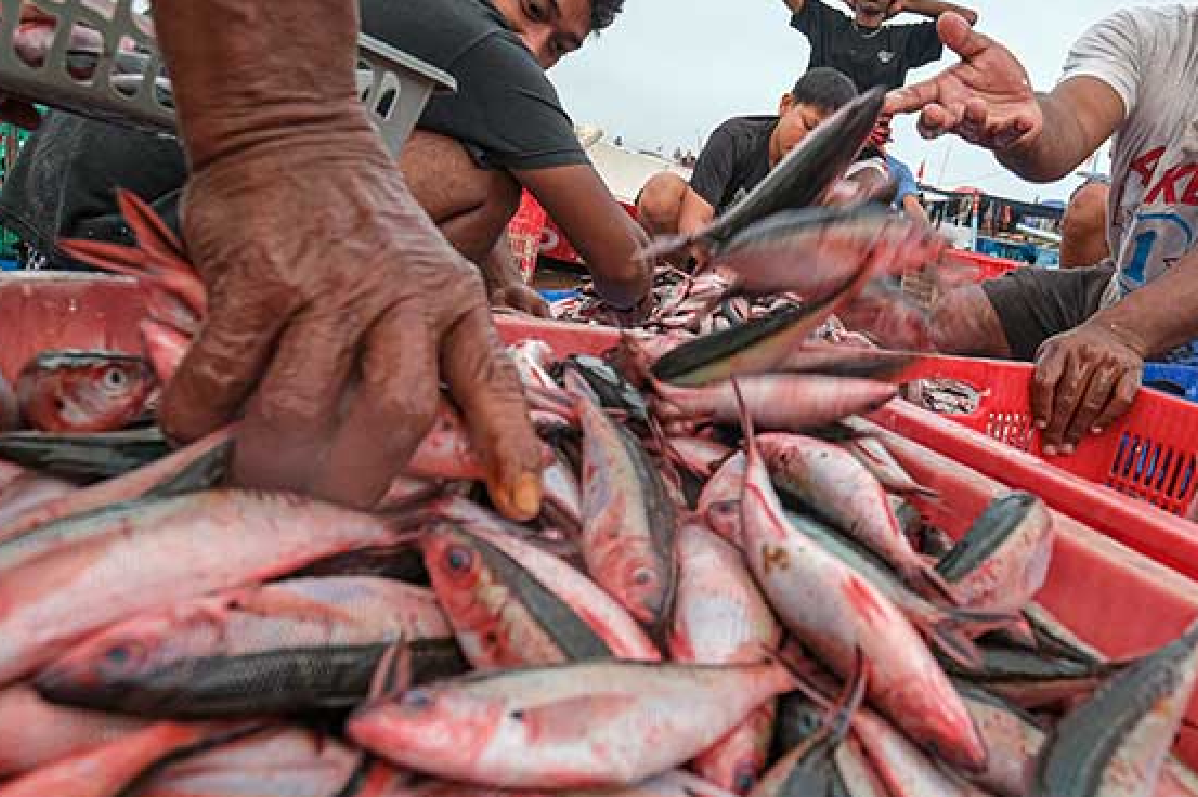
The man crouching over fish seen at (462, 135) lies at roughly 137 cm from the camera.
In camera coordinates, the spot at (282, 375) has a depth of 56 cm.
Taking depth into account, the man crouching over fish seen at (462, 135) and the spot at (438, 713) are 101 cm apart.
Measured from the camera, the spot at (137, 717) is 51 cm away.
